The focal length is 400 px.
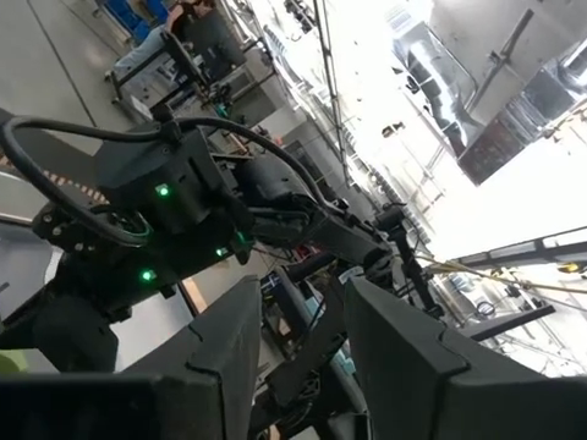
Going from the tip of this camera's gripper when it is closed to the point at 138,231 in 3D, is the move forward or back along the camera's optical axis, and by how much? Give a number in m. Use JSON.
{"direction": "forward", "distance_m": 0.157}

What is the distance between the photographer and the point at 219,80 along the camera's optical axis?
166.59 inches

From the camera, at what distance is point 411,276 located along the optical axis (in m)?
1.25

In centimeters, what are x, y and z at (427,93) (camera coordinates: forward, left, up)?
(398.3, -131.1, 124.7)

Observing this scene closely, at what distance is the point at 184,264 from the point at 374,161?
538.7 cm

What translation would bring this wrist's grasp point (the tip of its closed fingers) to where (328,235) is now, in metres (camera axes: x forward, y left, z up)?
(0.254, -0.028, 0.006)

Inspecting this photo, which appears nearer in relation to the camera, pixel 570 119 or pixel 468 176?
pixel 570 119

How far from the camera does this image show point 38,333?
237 mm

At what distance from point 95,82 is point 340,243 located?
13.400ft

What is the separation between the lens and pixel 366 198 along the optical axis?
569.9 cm

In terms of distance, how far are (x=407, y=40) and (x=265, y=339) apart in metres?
3.15

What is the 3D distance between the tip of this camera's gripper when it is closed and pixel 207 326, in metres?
0.04

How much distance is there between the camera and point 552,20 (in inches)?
99.80

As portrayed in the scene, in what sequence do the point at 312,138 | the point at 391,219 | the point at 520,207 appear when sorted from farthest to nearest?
1. the point at 312,138
2. the point at 520,207
3. the point at 391,219

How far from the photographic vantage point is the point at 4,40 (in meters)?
2.59

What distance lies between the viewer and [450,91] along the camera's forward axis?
371.9 cm

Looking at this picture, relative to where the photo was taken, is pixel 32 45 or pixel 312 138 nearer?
pixel 32 45

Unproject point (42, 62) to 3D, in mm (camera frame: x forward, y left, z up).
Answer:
(2930, 1947, 1218)

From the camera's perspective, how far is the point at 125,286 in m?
0.30

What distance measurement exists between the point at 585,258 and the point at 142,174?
9.741 ft

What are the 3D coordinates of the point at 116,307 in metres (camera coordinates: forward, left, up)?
(0.306, 0.141, -0.070)

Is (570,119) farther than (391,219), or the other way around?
(570,119)

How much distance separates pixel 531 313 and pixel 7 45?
3353 mm

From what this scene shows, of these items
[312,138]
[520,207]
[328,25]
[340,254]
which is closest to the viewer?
[340,254]

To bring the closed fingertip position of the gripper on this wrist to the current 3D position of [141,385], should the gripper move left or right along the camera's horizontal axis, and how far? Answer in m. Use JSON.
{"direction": "left", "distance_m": 0.017}

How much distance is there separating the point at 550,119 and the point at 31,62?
11.795 feet

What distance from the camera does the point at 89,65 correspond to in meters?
3.88
